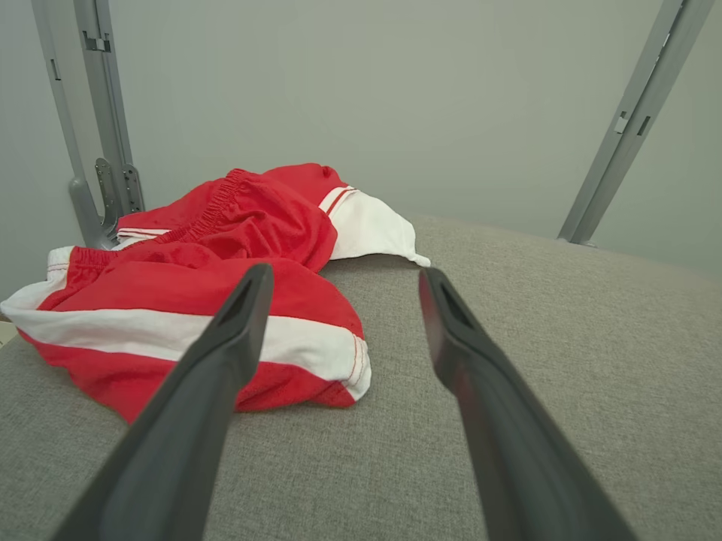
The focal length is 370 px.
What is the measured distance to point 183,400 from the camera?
67 millimetres

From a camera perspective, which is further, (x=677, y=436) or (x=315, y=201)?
(x=315, y=201)

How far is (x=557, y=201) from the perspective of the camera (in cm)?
72.7

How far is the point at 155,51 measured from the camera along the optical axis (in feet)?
2.110

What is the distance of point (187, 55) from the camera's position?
25.25 inches

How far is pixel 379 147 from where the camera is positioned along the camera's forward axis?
2.258 ft

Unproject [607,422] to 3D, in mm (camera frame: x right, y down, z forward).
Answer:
(153, 95, 235)

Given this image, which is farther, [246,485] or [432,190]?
[432,190]

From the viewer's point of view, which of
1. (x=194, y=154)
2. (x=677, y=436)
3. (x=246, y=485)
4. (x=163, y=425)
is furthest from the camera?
(x=194, y=154)

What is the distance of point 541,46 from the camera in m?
0.576

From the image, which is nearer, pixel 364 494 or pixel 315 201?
pixel 364 494

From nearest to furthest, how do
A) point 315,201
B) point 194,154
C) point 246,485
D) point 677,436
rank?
point 246,485 < point 677,436 < point 315,201 < point 194,154

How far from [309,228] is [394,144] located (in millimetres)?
457

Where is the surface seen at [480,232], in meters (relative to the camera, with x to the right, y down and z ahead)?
(0.141, -0.045, 0.441)

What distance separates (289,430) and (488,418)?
161mm

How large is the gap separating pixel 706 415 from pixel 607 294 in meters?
0.132

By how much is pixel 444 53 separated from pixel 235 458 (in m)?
0.635

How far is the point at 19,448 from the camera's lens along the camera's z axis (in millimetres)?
173

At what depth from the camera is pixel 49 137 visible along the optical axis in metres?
0.594

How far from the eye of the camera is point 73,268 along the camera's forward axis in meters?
0.238

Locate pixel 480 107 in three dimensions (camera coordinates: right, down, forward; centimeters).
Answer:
(20.6, -28.2, 63.2)

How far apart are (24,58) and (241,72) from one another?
1.142ft

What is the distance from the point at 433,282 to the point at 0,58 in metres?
0.755
